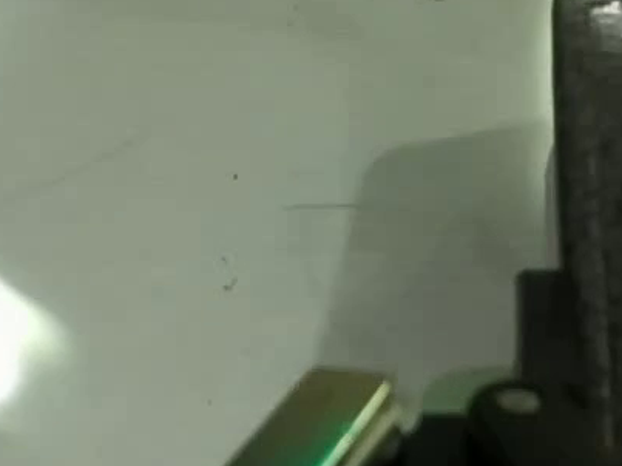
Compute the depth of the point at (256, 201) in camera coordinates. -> Somewhere near 24.0 cm.
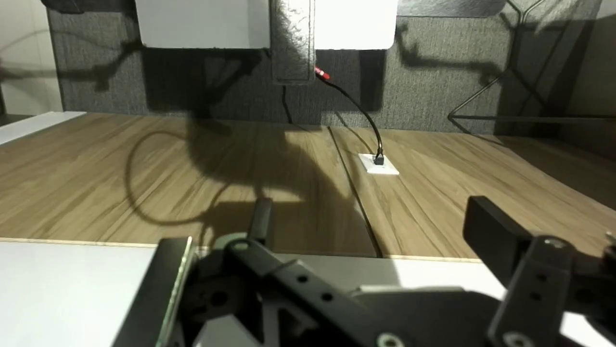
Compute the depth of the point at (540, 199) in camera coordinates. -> Somewhere near 83.6 cm.
